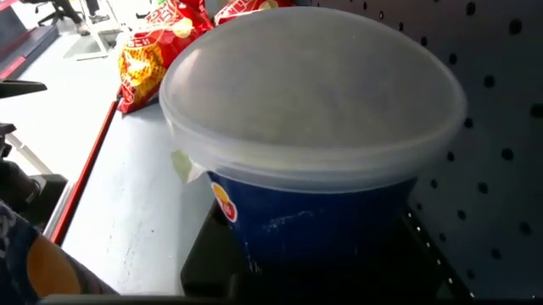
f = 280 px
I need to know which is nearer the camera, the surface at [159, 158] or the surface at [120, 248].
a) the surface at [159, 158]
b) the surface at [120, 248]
b)
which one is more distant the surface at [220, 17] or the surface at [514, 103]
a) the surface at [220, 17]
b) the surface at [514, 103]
a)
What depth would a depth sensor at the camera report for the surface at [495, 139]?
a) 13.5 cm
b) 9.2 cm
a)
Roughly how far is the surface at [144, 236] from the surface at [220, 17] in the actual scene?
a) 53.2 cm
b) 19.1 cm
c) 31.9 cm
c)
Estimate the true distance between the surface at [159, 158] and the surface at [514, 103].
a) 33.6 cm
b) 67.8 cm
a)
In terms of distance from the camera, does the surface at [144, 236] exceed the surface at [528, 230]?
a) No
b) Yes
b)
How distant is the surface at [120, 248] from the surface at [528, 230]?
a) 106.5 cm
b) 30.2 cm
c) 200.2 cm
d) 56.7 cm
b)
